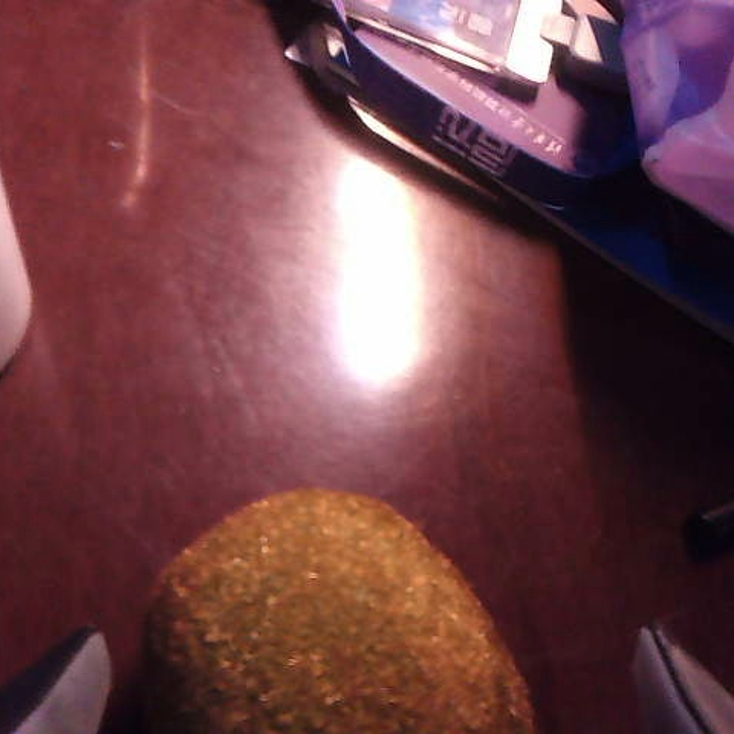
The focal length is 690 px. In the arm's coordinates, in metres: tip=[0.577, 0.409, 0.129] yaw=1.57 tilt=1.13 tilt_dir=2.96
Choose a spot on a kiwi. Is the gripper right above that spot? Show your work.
Kiwi: at (331, 621)
Spot straight below the gripper: (355, 646)
Offset right in the image ≈ -0.004 m
Offset up in the image ≈ 0.003 m
Image right, in the arm's axes = (cos(yaw), sin(yaw)) = (cos(1.57), sin(1.57)) = (0.001, 1.000)
Image up, in the arm's axes = (-sin(yaw), cos(yaw)) = (-1.000, 0.001)
Move = offset right · image right + offset up · image up = -0.004 · (0.001, 1.000) + 0.003 · (-1.000, 0.001) = (-0.003, -0.004) m
Goal = tip + move = (0.577, 0.409) + (-0.003, -0.004) = (0.574, 0.405) m
Distance to move = √((-0.003)² + (-0.004)²) = 0.005 m
Lined up (within 0.02 m)? 0.005 < 0.02, so yes
